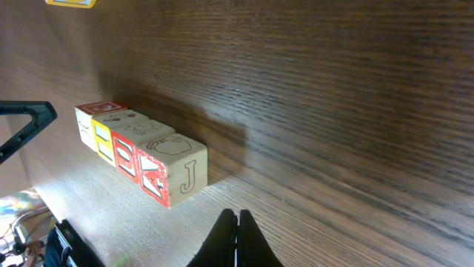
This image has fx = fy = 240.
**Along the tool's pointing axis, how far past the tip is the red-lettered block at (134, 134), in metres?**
0.060 m

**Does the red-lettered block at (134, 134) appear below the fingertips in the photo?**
no

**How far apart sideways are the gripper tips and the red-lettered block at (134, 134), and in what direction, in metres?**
left: 0.062 m

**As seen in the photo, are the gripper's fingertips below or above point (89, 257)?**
above

